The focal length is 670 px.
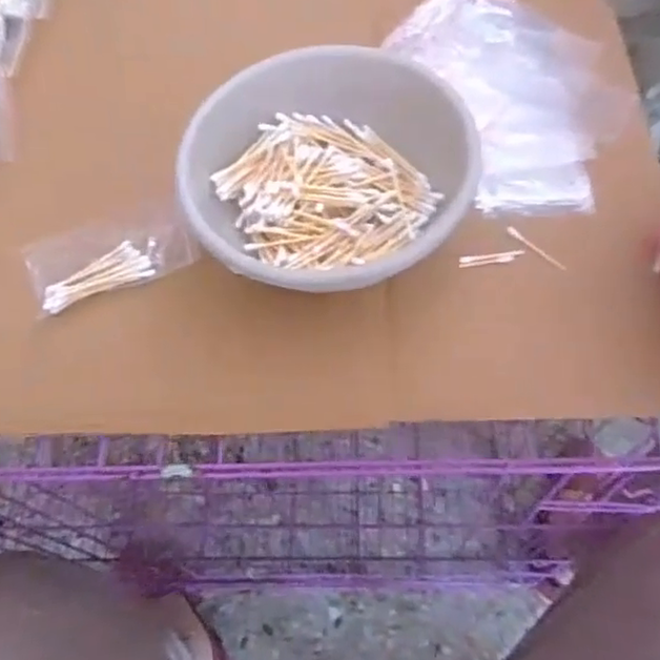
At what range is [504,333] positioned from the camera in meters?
0.51

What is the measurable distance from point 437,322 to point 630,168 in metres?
0.17

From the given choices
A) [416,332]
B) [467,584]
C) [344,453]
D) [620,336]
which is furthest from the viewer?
[344,453]

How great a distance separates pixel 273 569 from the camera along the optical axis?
924 mm

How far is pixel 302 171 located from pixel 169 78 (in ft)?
0.96

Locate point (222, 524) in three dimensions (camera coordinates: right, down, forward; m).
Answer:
(-0.153, 0.277, 0.942)

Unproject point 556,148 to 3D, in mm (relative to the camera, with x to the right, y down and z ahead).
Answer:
(166, -132, 497)

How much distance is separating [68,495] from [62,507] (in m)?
0.02

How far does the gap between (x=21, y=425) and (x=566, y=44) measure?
551mm

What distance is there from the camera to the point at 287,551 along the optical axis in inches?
36.79

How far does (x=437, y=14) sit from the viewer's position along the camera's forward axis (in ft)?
1.86

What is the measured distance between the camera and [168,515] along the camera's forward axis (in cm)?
93.4

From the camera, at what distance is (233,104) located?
0.47m

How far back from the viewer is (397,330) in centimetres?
55.4

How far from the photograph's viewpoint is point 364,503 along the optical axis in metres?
0.96

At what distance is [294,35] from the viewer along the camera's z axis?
0.71 m

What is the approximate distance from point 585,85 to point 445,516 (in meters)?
0.62

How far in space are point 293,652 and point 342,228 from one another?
0.65 m

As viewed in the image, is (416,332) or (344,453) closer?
(416,332)

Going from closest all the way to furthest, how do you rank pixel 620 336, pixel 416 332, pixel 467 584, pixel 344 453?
1. pixel 620 336
2. pixel 416 332
3. pixel 467 584
4. pixel 344 453

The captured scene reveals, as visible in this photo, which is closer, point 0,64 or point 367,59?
point 367,59

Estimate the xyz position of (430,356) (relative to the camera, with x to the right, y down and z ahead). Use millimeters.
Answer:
(82, 22, 548)
